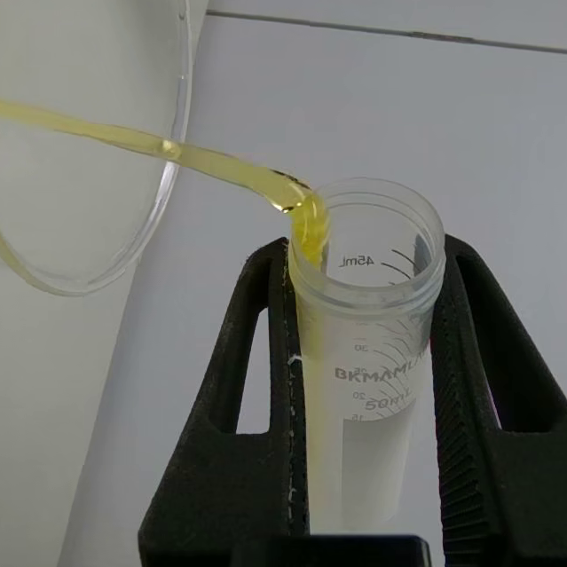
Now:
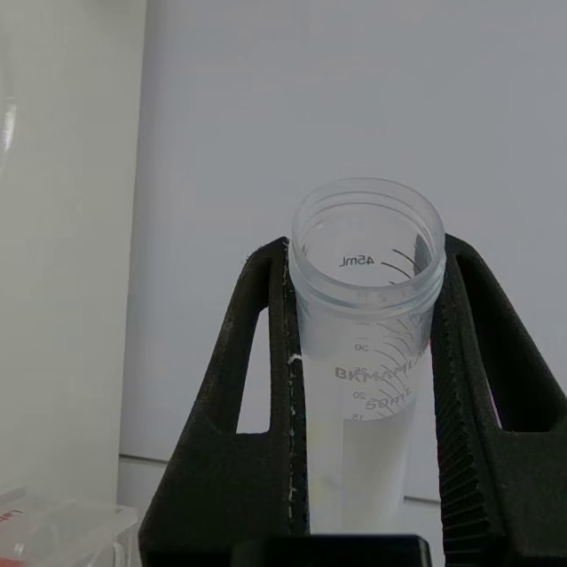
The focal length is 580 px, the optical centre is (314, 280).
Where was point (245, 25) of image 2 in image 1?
[281, 123]
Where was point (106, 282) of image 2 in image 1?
[91, 360]
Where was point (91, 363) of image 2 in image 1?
[58, 452]
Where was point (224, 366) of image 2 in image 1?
on the gripper
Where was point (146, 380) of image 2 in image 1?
[107, 477]
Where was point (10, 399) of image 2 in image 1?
out of view
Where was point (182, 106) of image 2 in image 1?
[201, 188]
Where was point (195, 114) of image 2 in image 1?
[215, 198]
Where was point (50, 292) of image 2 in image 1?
[39, 363]
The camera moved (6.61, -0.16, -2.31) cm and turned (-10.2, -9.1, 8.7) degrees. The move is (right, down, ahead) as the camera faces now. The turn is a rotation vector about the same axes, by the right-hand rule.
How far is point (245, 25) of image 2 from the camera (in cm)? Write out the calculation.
Same point in image 1: (281, 123)
Lens distortion: small
Corrected for the turn = (281, 123) rotated by (10.2, 9.1, -8.7) degrees = (341, 6)
Disparity in x = 341 - 245 = 96 px
Pixels from centre = 341 - 314 = 27 px
Depth = (focal length × move right - pixels from centre × move ahead) / disparity = (580 × 6.61 - 27 × (-2.31)) / 96 = (3833.8 - (-62.37)) / 96 = 3896.17 / 96 = 40.6 cm
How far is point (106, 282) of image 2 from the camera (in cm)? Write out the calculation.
Same point in image 1: (91, 360)
Lens distortion: small
Corrected for the turn = (91, 360) rotated by (10.2, 9.1, -8.7) degrees = (199, 279)
Disparity in x = 199 - 106 = 93 px
Pixels from centre = 199 - 314 = -115 px
Depth = (focal length × move right - pixels from centre × move ahead) / disparity = (580 × 6.61 - (-115) × (-2.31)) / 93 = (3833.8 - 265.65) / 93 = 3568.15 / 93 = 38.4 cm
